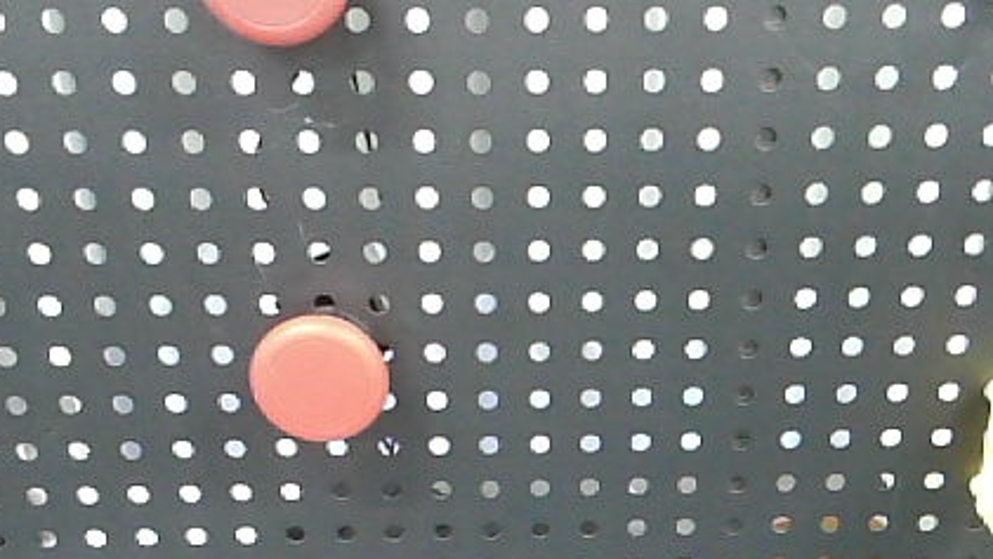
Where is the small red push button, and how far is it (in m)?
(317, 378), 0.326 m
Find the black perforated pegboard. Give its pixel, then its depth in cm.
(659, 451), 36.6 cm
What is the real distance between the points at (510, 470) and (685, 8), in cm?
14.6
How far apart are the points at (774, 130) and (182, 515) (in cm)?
21.6
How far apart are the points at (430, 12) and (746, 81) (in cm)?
8.7
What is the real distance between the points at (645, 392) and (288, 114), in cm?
13.1
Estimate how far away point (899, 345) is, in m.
0.351
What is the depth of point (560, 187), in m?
0.328
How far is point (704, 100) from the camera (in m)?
0.319
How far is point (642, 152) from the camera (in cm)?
32.4
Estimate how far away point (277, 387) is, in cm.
32.6
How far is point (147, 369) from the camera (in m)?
0.348
